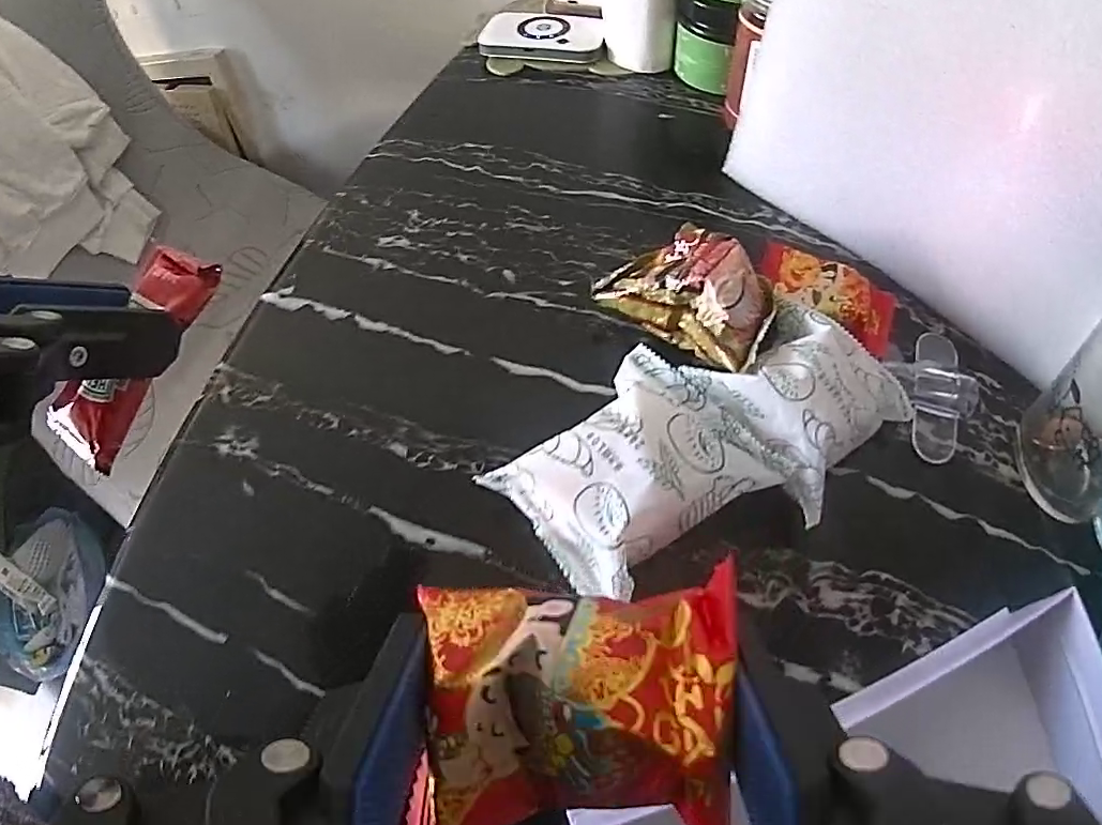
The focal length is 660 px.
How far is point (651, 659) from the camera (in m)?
0.103
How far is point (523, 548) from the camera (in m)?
0.291
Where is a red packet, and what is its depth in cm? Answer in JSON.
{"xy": [832, 286], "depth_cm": 33.3}
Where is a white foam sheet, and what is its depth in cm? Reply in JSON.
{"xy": [1038, 140], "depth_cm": 22.2}
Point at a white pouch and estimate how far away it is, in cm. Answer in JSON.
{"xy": [683, 453], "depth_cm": 27.1}
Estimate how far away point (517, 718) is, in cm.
10.2
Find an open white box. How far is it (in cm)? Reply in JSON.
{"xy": [1005, 730], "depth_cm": 22.7}
